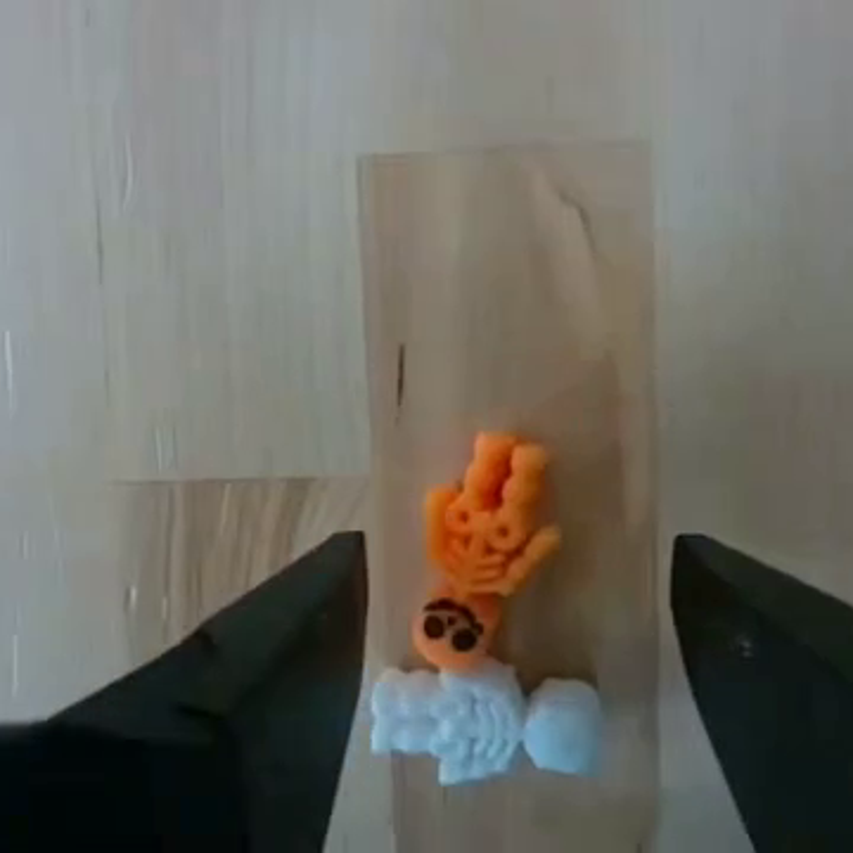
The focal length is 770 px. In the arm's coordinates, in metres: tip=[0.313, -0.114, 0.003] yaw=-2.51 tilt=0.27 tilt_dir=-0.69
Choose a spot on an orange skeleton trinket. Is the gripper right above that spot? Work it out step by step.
Orange skeleton trinket: at (482, 543)
Spot straight below the gripper: (523, 567)
Offset right in the picture ≈ -0.006 m
Offset up in the picture ≈ 0.003 m
Picture right, in the arm's axes = (cos(yaw), sin(yaw)) = (cos(-2.51), sin(-2.51)) = (-0.807, -0.590)
Picture up, in the arm's axes = (-sin(yaw), cos(yaw)) = (0.590, -0.807)
Move = offset right × picture right + offset up × picture up = -0.006 × (-0.807, -0.590) + 0.003 × (0.590, -0.807) = (0.007, 0.001) m
New position = tip + move = (0.313, -0.114) + (0.007, 0.001) = (0.320, -0.113) m
Distance to move = √(0.007² + 0.001²) = 0.007 m
Lined up (within 0.02 m)? 0.007 < 0.02, so yes
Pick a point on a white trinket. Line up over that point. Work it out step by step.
White trinket: at (482, 716)
Spot straight below the gripper: (523, 567)
Offset right in the picture ≈ -0.007 m
Offset up in the picture ≈ -0.022 m
Picture right, in the arm's axes = (cos(yaw), sin(yaw)) = (cos(-2.51), sin(-2.51)) = (-0.807, -0.590)
Picture up, in the arm's axes = (-sin(yaw), cos(yaw)) = (0.590, -0.807)
Move = offset right × picture right + offset up × picture up = -0.007 × (-0.807, -0.590) + (-0.022) × (0.590, -0.807) = (-0.007, 0.022) m
New position = tip + move = (0.313, -0.114) + (-0.007, 0.022) = (0.306, -0.092) m
Distance to move = √((-0.007)² + 0.022²) = 0.023 m
Lined up already (within 0.02 m)? 0.023 ≥ 0.02, so no
